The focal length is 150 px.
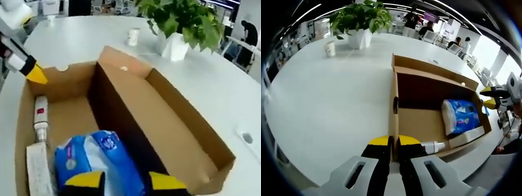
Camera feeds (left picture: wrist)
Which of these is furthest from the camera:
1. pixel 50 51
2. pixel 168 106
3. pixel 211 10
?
pixel 50 51

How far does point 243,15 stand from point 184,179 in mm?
5876

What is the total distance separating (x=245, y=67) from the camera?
320.3 centimetres

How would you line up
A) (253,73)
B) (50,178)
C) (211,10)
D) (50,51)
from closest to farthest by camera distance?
1. (50,178)
2. (211,10)
3. (50,51)
4. (253,73)

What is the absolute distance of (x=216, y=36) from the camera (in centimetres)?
49.1

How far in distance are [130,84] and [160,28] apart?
37.1 cm

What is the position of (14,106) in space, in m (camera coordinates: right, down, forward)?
(-0.276, 0.019, 0.293)

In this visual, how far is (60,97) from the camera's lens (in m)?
0.318

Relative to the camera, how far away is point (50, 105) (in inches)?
12.15

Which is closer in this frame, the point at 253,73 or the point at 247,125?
the point at 247,125

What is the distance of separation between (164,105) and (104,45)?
0.468m

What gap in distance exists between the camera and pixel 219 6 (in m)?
4.484

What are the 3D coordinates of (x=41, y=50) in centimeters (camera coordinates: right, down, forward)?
(-37.9, -20.6, 55.6)

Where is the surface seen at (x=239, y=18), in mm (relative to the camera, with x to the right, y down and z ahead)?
(3752, -2738, 3771)

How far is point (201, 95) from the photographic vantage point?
0.447m

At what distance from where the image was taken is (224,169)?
0.662 feet

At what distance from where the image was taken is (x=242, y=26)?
3.758 meters

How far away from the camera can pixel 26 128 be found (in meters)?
0.194

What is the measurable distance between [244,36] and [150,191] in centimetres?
569.8

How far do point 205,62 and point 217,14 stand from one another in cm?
28.3

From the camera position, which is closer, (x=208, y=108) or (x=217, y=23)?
(x=208, y=108)

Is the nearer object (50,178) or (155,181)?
(155,181)
